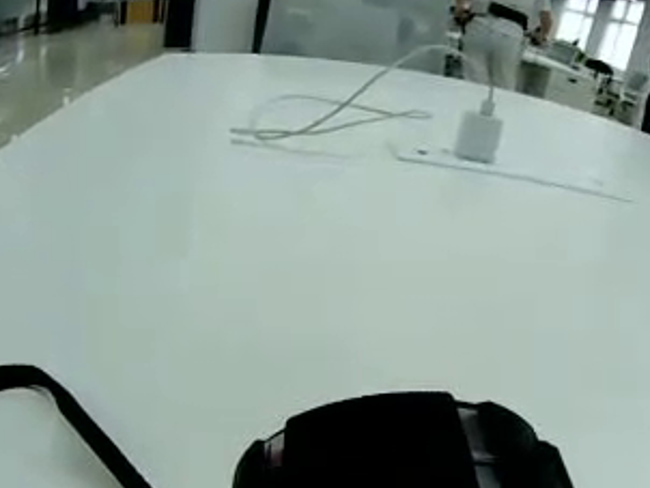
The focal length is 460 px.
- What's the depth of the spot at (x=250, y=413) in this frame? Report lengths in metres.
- That's 0.181 metres.
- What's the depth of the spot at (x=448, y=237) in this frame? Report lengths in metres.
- That's 0.326 metres.
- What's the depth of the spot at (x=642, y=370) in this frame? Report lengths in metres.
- That's 0.217 metres.
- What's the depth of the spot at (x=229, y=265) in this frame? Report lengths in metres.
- That's 0.271 metres.
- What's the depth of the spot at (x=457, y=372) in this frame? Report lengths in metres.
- That's 0.210 metres.
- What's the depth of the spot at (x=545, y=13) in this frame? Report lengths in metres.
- That's 2.241 metres.
